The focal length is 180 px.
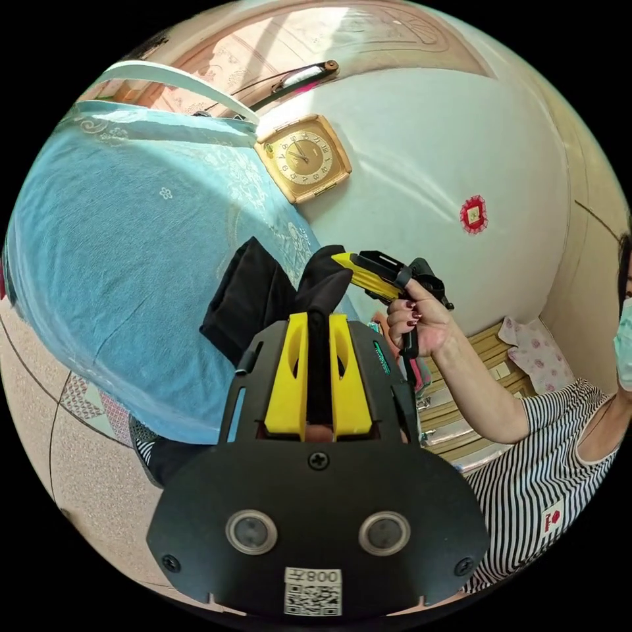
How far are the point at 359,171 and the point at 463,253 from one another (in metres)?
1.00

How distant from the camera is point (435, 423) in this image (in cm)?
157.0

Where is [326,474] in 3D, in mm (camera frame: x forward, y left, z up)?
(43, -2, -45)

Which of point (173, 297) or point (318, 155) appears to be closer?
point (173, 297)

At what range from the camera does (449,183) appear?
0.81m

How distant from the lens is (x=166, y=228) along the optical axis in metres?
0.19

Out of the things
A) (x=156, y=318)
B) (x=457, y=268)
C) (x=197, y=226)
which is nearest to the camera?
(x=156, y=318)

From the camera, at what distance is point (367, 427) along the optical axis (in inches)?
2.43

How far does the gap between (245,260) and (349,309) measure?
1.05m

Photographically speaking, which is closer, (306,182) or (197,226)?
(197,226)

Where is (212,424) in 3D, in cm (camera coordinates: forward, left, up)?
(21.5, 15.2, -14.6)

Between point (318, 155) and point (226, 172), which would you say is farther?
point (318, 155)

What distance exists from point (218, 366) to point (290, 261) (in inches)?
18.12

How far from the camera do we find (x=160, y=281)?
171mm

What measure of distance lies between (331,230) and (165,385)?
114.0cm

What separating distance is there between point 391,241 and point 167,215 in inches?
47.97

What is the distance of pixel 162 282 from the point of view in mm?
174

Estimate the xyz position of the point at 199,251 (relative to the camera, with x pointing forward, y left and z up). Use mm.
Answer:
(245, 190, 112)

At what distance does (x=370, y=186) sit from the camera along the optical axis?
88.4 centimetres

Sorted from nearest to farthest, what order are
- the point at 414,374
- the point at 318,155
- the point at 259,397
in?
1. the point at 259,397
2. the point at 318,155
3. the point at 414,374

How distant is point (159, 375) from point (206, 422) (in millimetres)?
97

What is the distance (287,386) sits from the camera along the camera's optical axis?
0.247 feet

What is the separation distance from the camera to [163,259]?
0.587ft
